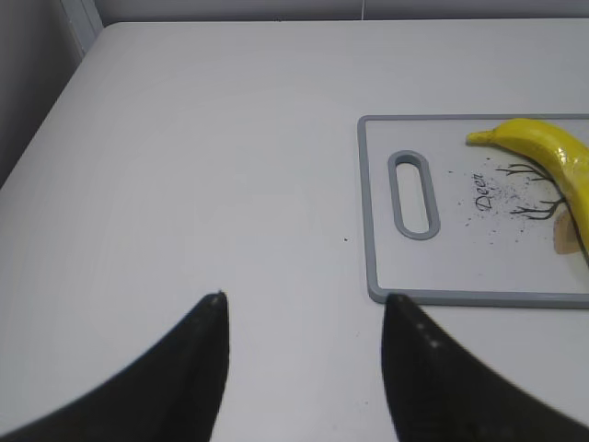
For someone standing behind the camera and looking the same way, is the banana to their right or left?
Right.
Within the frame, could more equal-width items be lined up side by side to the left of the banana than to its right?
Yes.
